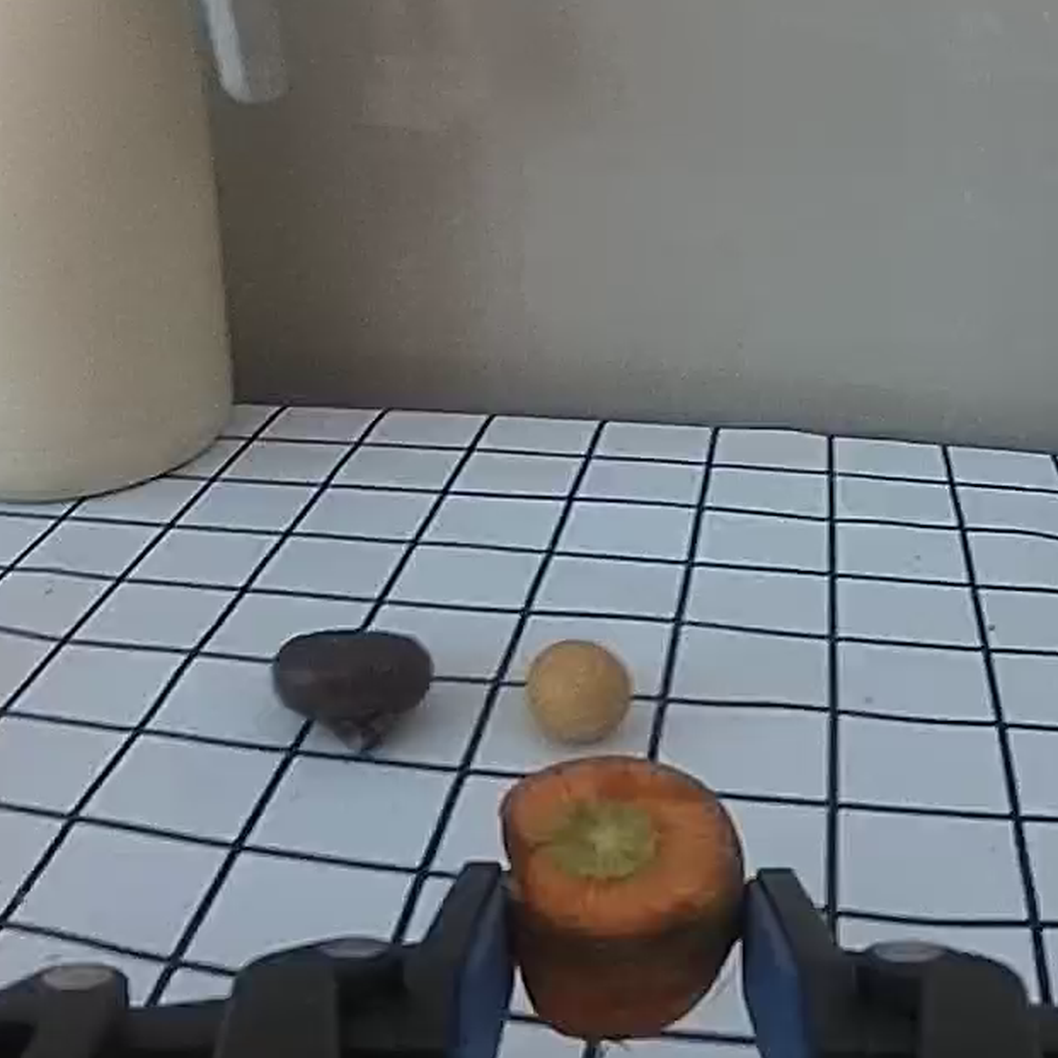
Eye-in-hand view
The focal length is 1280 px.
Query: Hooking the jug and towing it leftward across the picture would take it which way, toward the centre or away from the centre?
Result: away from the centre
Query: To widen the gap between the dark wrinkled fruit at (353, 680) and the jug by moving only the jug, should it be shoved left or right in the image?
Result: left
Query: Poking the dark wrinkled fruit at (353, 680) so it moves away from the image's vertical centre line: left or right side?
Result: right
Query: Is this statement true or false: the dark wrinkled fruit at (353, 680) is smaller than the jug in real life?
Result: true
